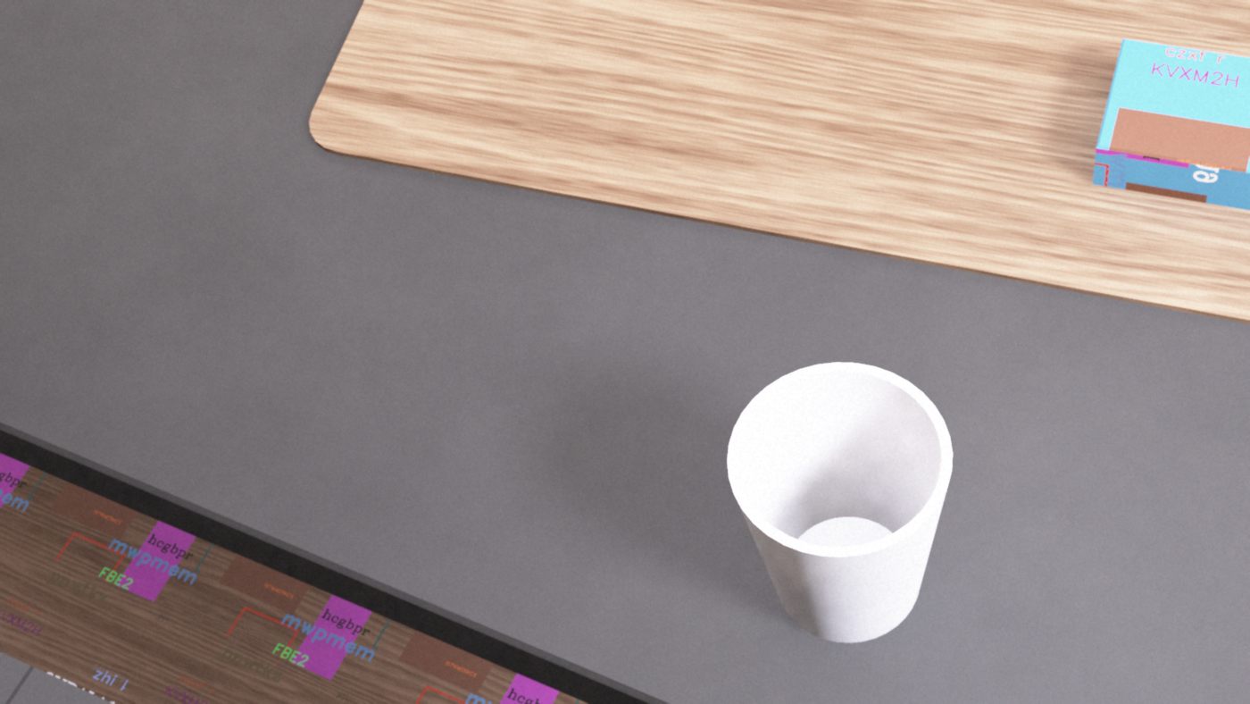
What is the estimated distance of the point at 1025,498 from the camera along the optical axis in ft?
2.529

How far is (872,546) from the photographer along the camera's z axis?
2.226 ft

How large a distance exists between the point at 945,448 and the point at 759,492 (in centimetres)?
6.5

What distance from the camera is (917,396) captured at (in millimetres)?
704

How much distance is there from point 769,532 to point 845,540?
8.6 centimetres

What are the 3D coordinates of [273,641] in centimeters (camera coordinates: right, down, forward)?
(-27.1, 22.2, 177.3)

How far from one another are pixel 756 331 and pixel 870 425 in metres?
0.099

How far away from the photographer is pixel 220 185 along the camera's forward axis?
88.4 centimetres

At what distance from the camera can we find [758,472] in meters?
0.724

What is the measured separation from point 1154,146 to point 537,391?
0.770 feet

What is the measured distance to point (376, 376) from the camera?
32.58 inches

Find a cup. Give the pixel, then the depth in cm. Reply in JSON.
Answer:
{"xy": [842, 491], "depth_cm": 75.9}

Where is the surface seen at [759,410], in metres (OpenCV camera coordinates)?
(0.041, 0.018, 0.710)

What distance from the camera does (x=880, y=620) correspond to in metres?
0.736

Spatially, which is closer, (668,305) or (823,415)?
(823,415)

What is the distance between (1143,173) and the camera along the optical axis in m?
0.820

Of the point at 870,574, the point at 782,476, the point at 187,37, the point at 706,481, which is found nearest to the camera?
the point at 870,574

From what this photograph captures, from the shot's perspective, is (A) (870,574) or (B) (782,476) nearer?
(A) (870,574)
